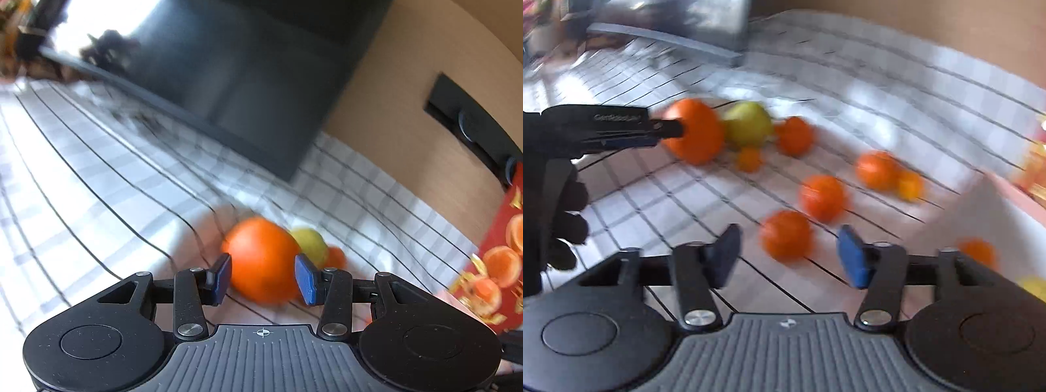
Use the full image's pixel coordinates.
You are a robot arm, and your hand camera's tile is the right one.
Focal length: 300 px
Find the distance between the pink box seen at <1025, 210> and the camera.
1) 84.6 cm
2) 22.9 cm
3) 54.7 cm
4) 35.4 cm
2)
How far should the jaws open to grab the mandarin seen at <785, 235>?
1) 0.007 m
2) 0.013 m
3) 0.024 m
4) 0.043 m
4)
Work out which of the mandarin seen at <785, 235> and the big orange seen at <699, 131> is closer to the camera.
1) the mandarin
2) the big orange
1)
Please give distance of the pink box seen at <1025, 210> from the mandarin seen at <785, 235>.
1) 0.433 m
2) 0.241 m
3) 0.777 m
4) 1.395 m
2)
